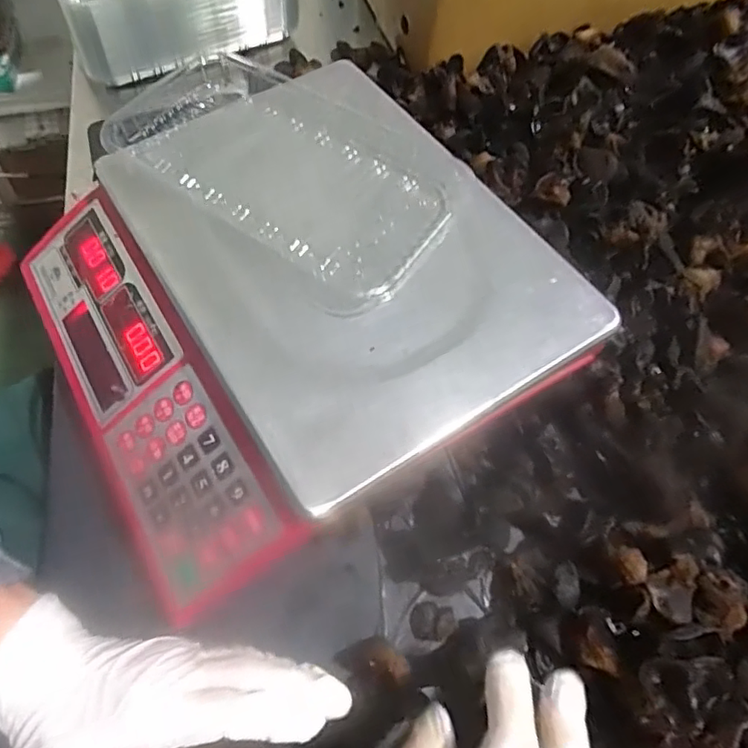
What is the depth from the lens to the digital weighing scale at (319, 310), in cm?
38.7
